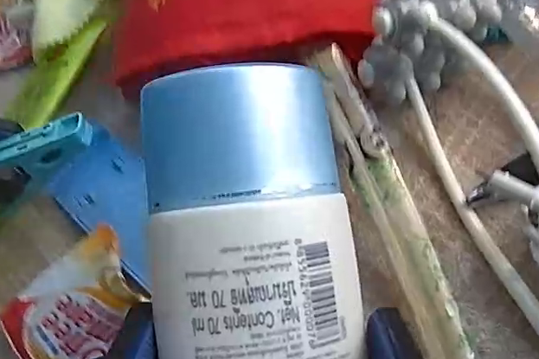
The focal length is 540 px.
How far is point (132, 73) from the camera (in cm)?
19.1
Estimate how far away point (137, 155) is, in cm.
21.9
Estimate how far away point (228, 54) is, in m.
0.191
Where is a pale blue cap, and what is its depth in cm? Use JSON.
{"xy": [227, 134], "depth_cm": 11.0}
